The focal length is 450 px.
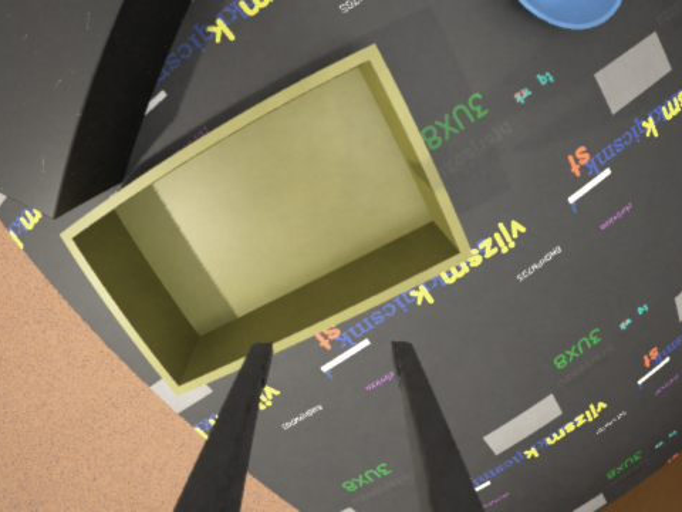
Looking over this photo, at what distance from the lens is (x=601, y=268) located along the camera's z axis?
0.289m

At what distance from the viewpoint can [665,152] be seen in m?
0.260

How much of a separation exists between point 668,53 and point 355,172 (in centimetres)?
24.5

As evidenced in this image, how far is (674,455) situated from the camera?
386 millimetres

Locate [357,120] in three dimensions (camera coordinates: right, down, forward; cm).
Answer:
(0.9, -7.6, 24.3)

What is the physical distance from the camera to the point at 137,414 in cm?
127.1

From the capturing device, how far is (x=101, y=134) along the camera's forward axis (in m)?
0.187

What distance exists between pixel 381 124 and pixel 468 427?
244 mm

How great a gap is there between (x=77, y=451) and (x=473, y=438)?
157.6cm

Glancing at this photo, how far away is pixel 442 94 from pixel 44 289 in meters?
1.277

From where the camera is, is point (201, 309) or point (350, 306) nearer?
point (350, 306)

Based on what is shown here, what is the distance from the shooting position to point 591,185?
0.873 feet

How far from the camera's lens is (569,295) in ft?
0.967

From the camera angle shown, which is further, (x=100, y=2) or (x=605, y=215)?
(x=605, y=215)

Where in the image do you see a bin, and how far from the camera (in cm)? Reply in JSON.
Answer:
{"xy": [273, 225], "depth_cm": 26.2}

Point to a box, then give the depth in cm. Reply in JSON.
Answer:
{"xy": [33, 91], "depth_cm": 15.1}

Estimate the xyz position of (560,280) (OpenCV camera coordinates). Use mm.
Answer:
(156, 18, 290)

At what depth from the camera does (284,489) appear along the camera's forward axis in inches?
13.75
